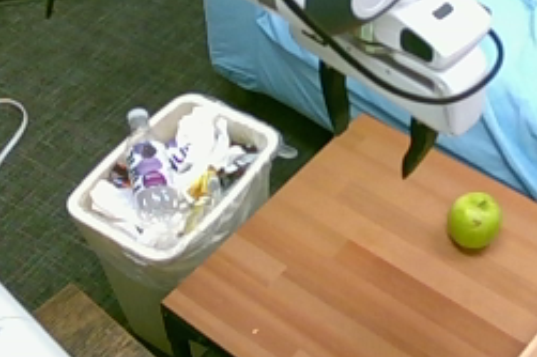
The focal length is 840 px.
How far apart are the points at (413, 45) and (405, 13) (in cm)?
2.7
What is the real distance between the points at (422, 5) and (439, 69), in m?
0.053
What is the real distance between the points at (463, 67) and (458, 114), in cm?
4.3
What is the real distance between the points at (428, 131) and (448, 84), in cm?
10.2
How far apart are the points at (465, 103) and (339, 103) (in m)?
0.167
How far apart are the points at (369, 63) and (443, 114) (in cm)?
8.6
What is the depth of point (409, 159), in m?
0.805
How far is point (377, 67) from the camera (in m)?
0.751
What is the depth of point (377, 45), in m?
0.739
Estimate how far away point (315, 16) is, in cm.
58.6
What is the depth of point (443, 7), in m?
0.675
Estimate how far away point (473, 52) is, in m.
0.691
